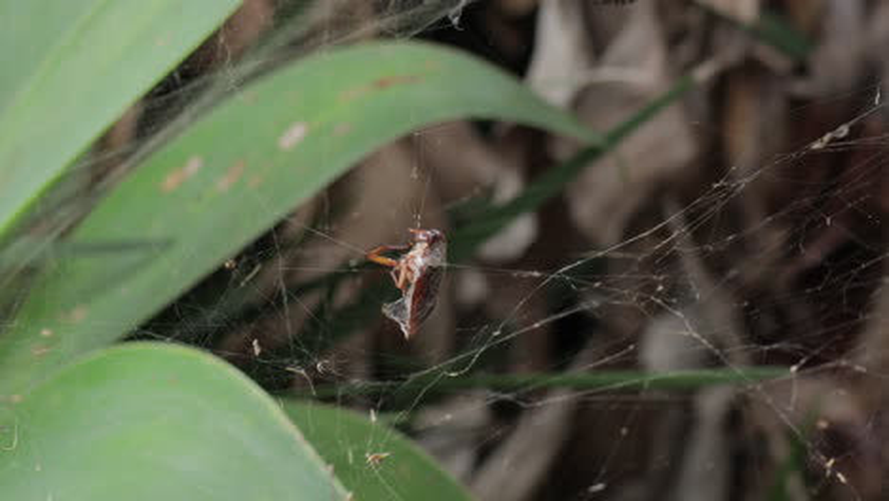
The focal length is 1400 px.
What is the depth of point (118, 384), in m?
0.222
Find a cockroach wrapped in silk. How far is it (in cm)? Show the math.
Pixel: (415, 278)
Edges: (405, 338), (422, 230)
Apparent size = √((422 − 405)² + (338 − 230)²) = 109 px
Physical size ≈ 2.0 cm
Depth = focal length × physical size ÷ apparent size = 1400 × 2.0 ÷ 109 = 25.7 cm
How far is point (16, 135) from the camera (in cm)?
25.0
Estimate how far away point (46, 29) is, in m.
0.261
